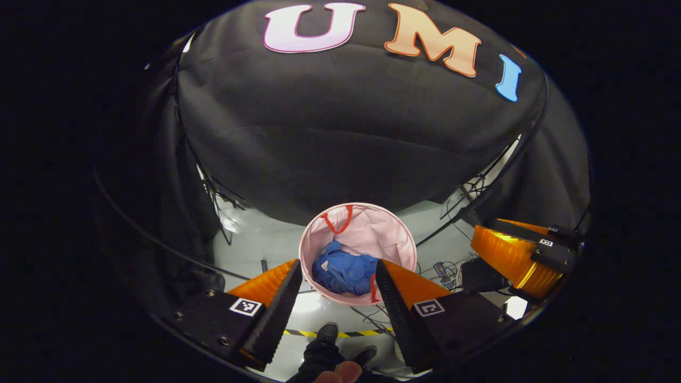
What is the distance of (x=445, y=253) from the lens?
997mm

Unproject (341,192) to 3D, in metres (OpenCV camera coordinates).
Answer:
(-0.001, -0.004, 0.767)

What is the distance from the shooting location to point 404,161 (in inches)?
23.38

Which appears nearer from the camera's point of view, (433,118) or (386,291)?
(386,291)

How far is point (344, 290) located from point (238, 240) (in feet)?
2.307

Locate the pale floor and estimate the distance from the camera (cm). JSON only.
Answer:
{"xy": [255, 250], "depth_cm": 85.3}

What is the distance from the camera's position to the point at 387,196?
0.732 metres

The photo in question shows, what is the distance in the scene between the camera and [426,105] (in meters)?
0.436

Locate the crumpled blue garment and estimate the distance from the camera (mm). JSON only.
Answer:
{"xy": [343, 272], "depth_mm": 653}

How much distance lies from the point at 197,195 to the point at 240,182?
0.825ft

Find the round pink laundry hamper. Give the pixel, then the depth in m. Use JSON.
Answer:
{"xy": [357, 229], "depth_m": 0.668}

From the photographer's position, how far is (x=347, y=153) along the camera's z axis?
614mm

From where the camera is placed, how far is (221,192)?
0.765 m

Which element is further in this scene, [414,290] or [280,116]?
[280,116]

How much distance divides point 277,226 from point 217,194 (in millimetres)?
423

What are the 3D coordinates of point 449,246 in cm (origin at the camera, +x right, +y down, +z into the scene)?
(80.6, 45.4, 102.8)

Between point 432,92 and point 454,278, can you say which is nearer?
point 432,92

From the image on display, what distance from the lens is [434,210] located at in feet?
3.763

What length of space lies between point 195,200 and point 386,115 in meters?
0.912

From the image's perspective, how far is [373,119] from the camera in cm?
50.7
